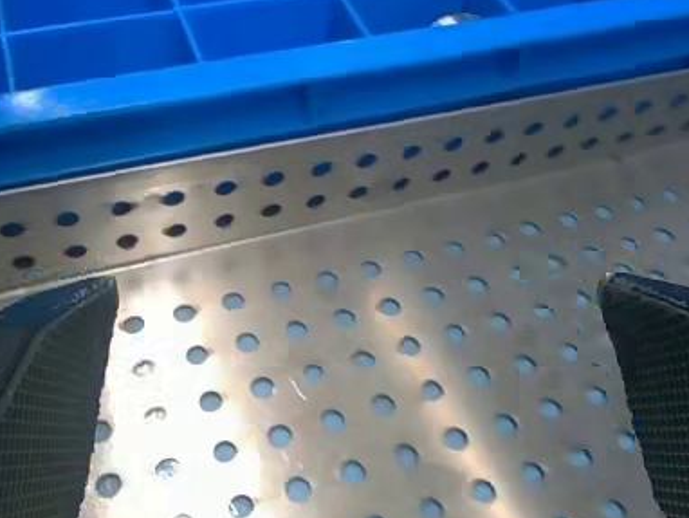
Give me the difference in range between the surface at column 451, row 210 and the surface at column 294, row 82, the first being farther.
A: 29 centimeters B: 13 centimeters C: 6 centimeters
C
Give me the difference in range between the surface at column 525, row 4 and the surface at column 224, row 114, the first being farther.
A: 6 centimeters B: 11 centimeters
B
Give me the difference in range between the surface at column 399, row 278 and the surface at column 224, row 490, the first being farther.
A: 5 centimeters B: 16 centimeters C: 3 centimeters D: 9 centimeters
A
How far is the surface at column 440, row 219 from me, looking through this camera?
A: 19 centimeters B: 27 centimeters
B
